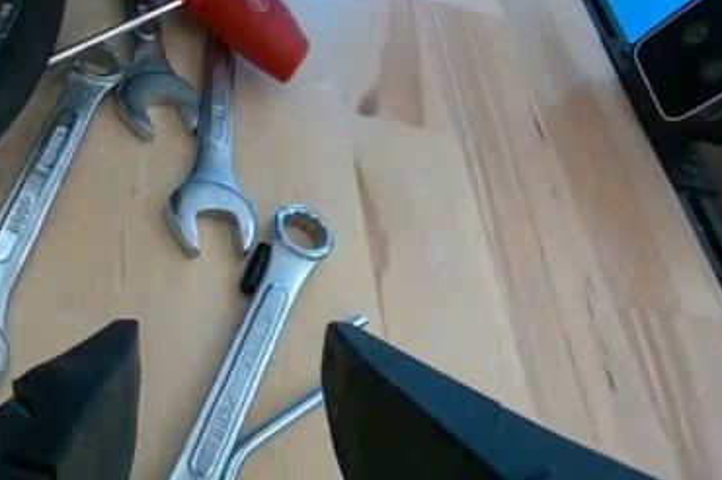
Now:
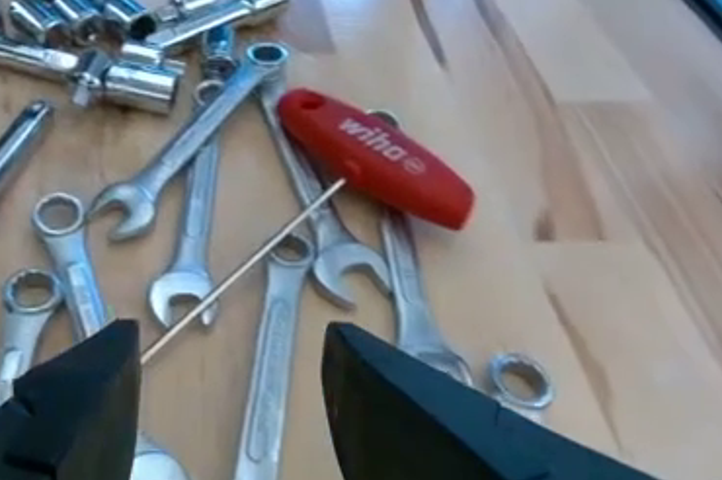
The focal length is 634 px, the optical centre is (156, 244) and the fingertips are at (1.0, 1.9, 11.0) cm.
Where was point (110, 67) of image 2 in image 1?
out of view
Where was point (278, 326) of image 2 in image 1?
[61, 136]
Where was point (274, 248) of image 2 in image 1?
[81, 54]
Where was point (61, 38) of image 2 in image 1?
out of view
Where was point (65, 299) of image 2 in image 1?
out of view
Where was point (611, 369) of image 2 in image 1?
[394, 241]
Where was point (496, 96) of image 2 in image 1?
out of view
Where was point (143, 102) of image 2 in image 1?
out of view
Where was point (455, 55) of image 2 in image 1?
out of view
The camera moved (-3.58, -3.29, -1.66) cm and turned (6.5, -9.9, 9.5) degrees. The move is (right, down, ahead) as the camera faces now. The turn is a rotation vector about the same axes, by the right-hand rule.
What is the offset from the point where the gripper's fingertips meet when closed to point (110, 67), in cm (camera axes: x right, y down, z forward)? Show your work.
Same point in image 1: out of view, so can't triangulate
Depth by eye ≈ 24.5 cm
Right of the camera = (x − centre x) × depth ÷ focal length = (110 − 156) × 24.5 ÷ 634 = -1.8 cm
Down from the camera = (y − centre y) × depth ÷ focal length = (67 − 244) × 24.5 ÷ 634 = -6.8 cm
Offset = (right, down, depth) − fingertips = (-1.8, -6.8, 24.5) − (1.0, 1.9, 11.0) = (-2.8, -8.7, 13.5) cm
Between the fingers? no
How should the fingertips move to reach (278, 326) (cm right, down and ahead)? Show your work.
Same point in image 1: (61, 136)
Lens distortion: small
Corrected for the turn = (61, 136) rotated by (-6.5, 9.9, -9.5) degrees = (161, 217)
Parallax in x = 161 − 278 = -117 px
Pixels from centre = 161 − 156 = 5 px
Depth = (focal length × move right − pixels from centre × move ahead) ÷ parallax = (634 × (-3.58) − 5 × (-1.66)) ÷ (-117) = (-2269.72 − (-8.3)) ÷ (-117) = -2261.42 ÷ (-117) = 19.3 cm
Right of the camera = (x − centre x) × depth ÷ focal length = (278 − 156) × 19.3 ÷ 634 = 3.7 cm
Down from the camera = (y − centre y) × depth ÷ focal length = (326 − 244) × 19.3 ÷ 634 = 2.5 cm
Offset = (right, down, depth) − fingertips = (3.7, 2.5, 19.3) − (1.0, 1.9, 11.0) = (2.7, 0.6, 8.3) cm
Between the fingers? no
